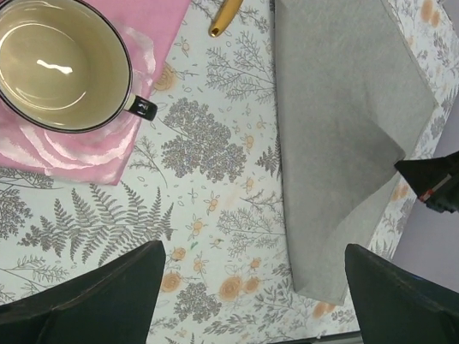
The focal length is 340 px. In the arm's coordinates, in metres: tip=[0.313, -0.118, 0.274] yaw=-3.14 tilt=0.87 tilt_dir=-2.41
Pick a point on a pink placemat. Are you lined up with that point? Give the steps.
Pink placemat: at (83, 150)
Where the gripper would land, going straight down: (91, 163)
Gap right in the picture ≈ -0.005 m
Gap up in the picture ≈ 0.014 m
Picture right, in the arm's axes = (cos(yaw), sin(yaw)) = (cos(-3.14), sin(-3.14)) = (-1.000, -0.002)
Picture up, in the arm's axes = (-sin(yaw), cos(yaw)) = (0.002, -1.000)
Move = gap right × picture right + gap up × picture up = -0.005 × (-1.000, -0.002) + 0.014 × (0.002, -1.000) = (0.005, -0.014) m
Goal = tip + move = (0.313, -0.118) + (0.005, -0.014) = (0.318, -0.132) m
Distance to move = √(0.005² + (-0.014)²) = 0.015 m
Lined up (within 0.02 m)? 0.015 < 0.02, so yes
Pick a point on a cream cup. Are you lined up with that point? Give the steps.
Cream cup: at (57, 64)
Where the gripper would land, going straight down: (91, 163)
Gap right in the picture ≈ -0.015 m
Gap up in the picture ≈ 0.087 m
Picture right, in the arm's axes = (cos(yaw), sin(yaw)) = (cos(-3.14), sin(-3.14)) = (-1.000, -0.002)
Picture up, in the arm's axes = (-sin(yaw), cos(yaw)) = (0.002, -1.000)
Move = gap right × picture right + gap up × picture up = -0.015 × (-1.000, -0.002) + 0.087 × (0.002, -1.000) = (0.015, -0.087) m
Goal = tip + move = (0.313, -0.118) + (0.015, -0.087) = (0.328, -0.205) m
Distance to move = √(0.015² + (-0.087)²) = 0.088 m
Lined up (within 0.02 m)? 0.088 ≥ 0.02, so no
